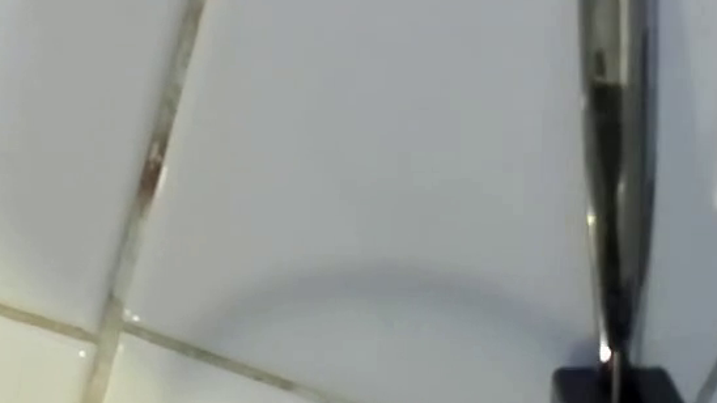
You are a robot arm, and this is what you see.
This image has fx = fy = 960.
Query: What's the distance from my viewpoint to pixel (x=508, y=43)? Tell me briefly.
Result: The z-distance from the camera to pixel (x=508, y=43) is 15.5 centimeters.
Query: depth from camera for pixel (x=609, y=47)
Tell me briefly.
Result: By my estimate, pixel (x=609, y=47) is 15.2 centimeters from the camera.
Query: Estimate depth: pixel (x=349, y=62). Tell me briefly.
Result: The camera depth at pixel (x=349, y=62) is 16.0 centimeters.
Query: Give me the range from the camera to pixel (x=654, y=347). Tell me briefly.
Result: By my estimate, pixel (x=654, y=347) is 16.4 centimeters from the camera.
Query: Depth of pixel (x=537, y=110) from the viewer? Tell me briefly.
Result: The range from the camera to pixel (x=537, y=110) is 15.7 centimeters.
